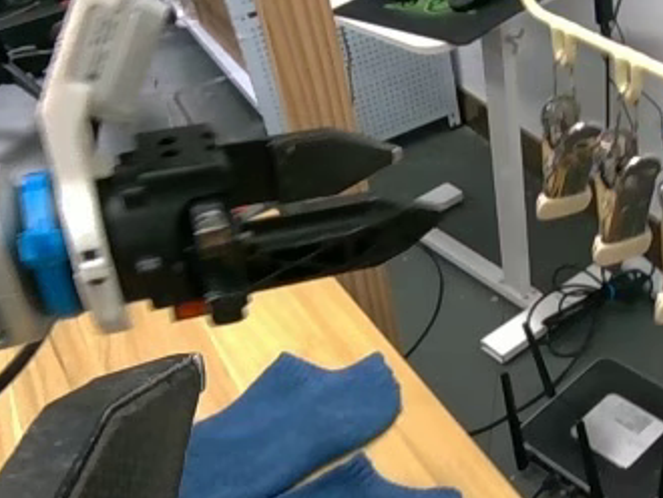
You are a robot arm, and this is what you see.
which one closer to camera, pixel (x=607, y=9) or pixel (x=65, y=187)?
pixel (x=65, y=187)

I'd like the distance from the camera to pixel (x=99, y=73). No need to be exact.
0.25 metres

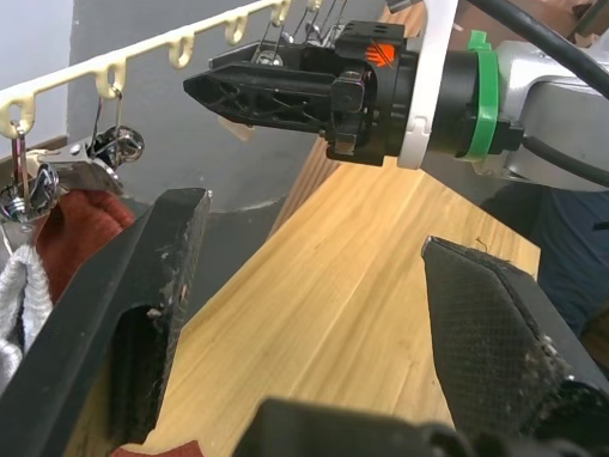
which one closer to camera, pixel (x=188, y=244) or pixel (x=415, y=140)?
pixel (x=188, y=244)

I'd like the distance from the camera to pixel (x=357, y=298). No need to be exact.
0.46 metres

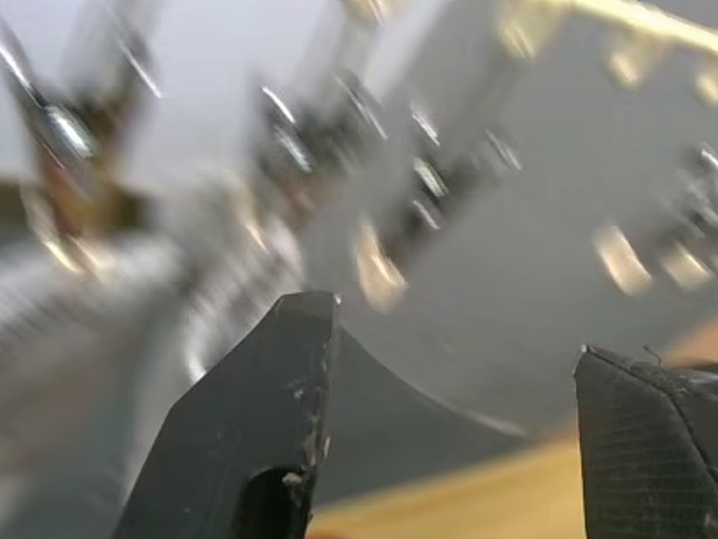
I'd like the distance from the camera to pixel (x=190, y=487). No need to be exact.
0.06 metres

